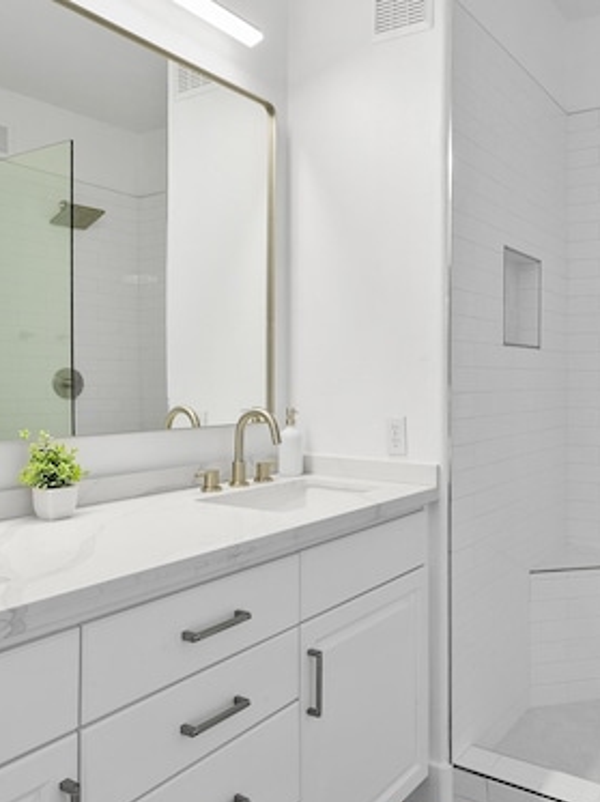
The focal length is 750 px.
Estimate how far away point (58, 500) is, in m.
1.632
